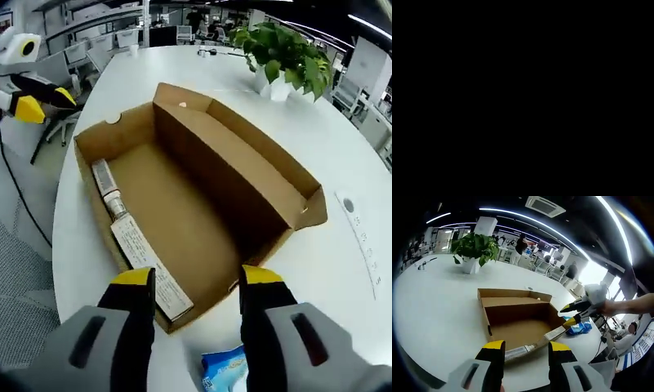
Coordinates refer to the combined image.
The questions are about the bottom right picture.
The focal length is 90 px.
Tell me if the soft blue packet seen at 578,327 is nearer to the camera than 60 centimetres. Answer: Yes.
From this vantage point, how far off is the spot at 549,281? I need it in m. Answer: About 1.08 metres.
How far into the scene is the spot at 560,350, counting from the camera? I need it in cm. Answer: About 8 centimetres.
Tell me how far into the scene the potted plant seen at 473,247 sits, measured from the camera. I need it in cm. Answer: About 34 centimetres.
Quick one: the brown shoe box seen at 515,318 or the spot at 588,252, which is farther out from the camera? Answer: The spot at 588,252.
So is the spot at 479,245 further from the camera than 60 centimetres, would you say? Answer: No.
